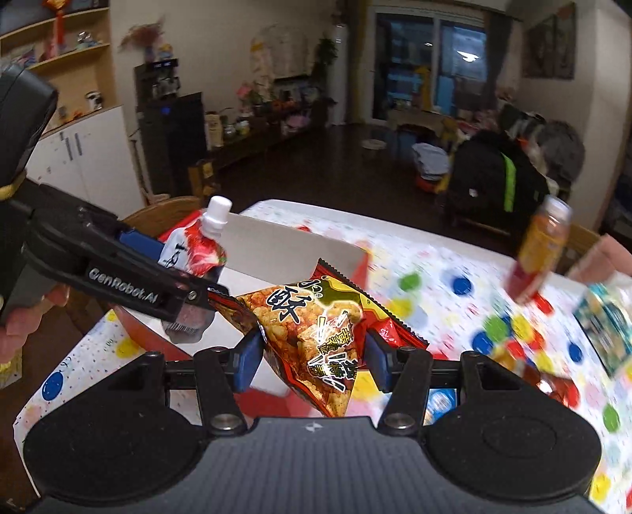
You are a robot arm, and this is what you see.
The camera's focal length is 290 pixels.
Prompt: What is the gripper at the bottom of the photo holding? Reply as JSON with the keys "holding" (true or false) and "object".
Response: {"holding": true, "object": "shiny snack packet"}

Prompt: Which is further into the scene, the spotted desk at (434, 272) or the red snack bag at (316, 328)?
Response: the spotted desk

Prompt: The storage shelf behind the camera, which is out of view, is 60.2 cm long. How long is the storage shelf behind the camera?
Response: 60.2 cm

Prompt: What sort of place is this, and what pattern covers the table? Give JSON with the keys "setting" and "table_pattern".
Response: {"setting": "indoor room", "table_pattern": "multicoloured dots on white"}

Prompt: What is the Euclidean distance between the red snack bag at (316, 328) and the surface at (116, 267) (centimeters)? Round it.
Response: 9 cm

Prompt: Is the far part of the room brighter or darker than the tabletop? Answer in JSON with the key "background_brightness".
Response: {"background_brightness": "darker"}

